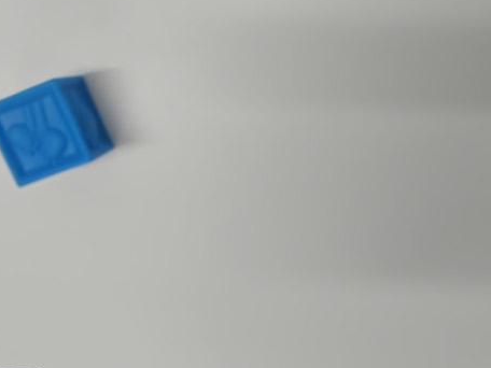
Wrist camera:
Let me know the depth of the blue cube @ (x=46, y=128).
Around 351 mm.
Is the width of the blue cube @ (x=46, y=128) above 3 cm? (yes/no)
Yes.
